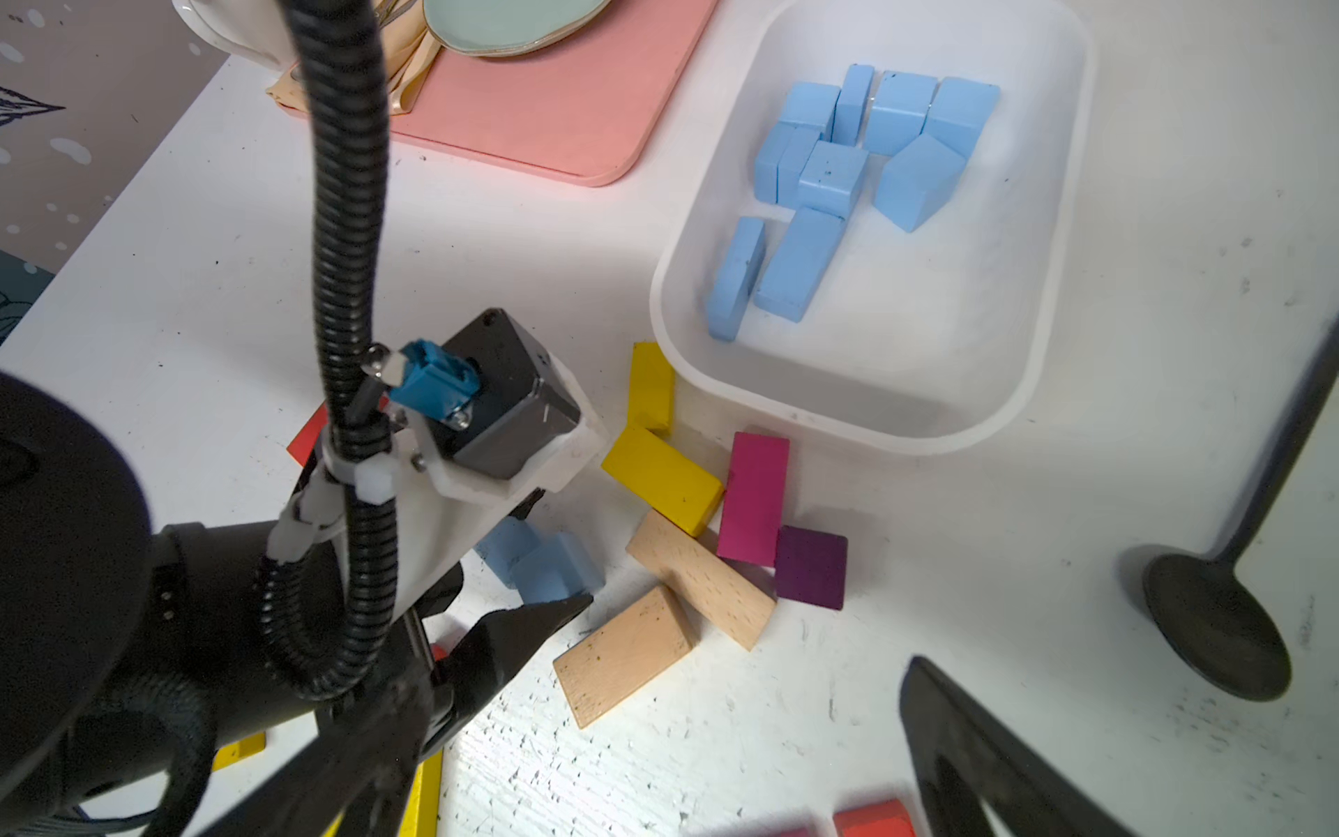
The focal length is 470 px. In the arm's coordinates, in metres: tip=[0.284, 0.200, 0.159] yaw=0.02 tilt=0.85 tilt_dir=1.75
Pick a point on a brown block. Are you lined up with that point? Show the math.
Brown block: at (699, 577)
Where the gripper would land, going straight down: (722, 641)
Offset right in the image ≈ -0.008 m
Offset up in the image ≈ 0.027 m
Image right, in the arm's axes = (cos(yaw), sin(yaw)) = (cos(0.02), sin(0.02)) = (1.000, 0.020)
Image up, in the arm's axes = (-sin(yaw), cos(yaw)) = (-0.020, 1.000)
Move = offset right * image right + offset up * image up = -0.008 * (1.000, 0.020) + 0.027 * (-0.020, 1.000) = (-0.009, 0.027) m
Goal = tip + move = (0.284, 0.200) + (-0.009, 0.027) = (0.275, 0.227) m
Distance to move = sqrt((-0.009)^2 + 0.027^2) = 0.028 m
Lined up (within 0.02 m)? 0.028 >= 0.02, so no
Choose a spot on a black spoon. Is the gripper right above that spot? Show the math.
Black spoon: at (1215, 626)
Where the gripper would land, going straight down: (722, 641)
Offset right in the image ≈ 0.194 m
Offset up in the image ≈ 0.008 m
Image right, in the arm's axes = (cos(yaw), sin(yaw)) = (cos(0.02), sin(0.02)) = (1.000, 0.020)
Image up, in the arm's axes = (-sin(yaw), cos(yaw)) = (-0.020, 1.000)
Move = offset right * image right + offset up * image up = 0.194 * (1.000, 0.020) + 0.008 * (-0.020, 1.000) = (0.194, 0.012) m
Goal = tip + move = (0.284, 0.200) + (0.194, 0.012) = (0.478, 0.212) m
Distance to move = sqrt(0.194^2 + 0.012^2) = 0.194 m
Lined up (within 0.02 m)? 0.194 >= 0.02, so no
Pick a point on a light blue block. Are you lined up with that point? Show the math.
Light blue block: at (797, 266)
Where the gripper would land, going straight down: (722, 641)
Offset right in the image ≈ 0.052 m
Offset up in the image ≈ 0.183 m
Image right, in the arm's axes = (cos(yaw), sin(yaw)) = (cos(0.02), sin(0.02)) = (1.000, 0.020)
Image up, in the arm's axes = (-sin(yaw), cos(yaw)) = (-0.020, 1.000)
Move = offset right * image right + offset up * image up = 0.052 * (1.000, 0.020) + 0.183 * (-0.020, 1.000) = (0.048, 0.184) m
Goal = tip + move = (0.284, 0.200) + (0.048, 0.184) = (0.332, 0.384) m
Distance to move = sqrt(0.048^2 + 0.184^2) = 0.190 m
Lined up (within 0.02 m)? 0.190 >= 0.02, so no
